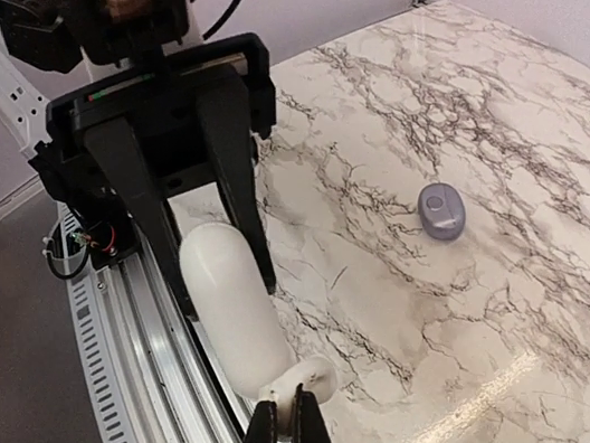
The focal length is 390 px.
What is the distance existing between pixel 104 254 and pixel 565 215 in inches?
21.43

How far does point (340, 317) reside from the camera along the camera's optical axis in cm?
34.8

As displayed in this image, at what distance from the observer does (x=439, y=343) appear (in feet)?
1.026

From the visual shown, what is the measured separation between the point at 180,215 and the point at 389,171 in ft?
0.850

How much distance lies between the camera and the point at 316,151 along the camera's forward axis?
0.486m

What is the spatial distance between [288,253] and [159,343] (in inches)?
6.47

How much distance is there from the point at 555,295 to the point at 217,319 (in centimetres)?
34.0

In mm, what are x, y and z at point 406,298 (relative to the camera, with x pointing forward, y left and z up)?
(346, -104, -71)

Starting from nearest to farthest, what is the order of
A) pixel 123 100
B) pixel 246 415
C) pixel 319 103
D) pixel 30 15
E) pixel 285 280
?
pixel 123 100, pixel 30 15, pixel 246 415, pixel 285 280, pixel 319 103

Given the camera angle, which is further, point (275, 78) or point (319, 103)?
point (275, 78)

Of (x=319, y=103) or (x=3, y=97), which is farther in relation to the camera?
(x=319, y=103)

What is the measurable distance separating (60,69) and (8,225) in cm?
48.8

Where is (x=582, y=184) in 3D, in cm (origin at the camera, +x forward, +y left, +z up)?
(37.6, -34.7, 4.4)

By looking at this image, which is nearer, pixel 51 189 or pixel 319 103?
pixel 51 189

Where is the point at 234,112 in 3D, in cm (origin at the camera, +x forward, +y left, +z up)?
(13.9, 2.3, 4.1)

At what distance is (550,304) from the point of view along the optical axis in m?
0.307

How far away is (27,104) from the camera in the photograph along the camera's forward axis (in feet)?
1.107

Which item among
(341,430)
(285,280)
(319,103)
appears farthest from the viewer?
(319,103)

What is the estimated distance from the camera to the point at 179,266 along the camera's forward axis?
12.8cm

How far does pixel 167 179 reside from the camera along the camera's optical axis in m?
0.177

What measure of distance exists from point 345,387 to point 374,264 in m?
0.124

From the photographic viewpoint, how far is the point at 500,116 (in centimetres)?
46.5

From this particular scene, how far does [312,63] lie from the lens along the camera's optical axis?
2.045 ft
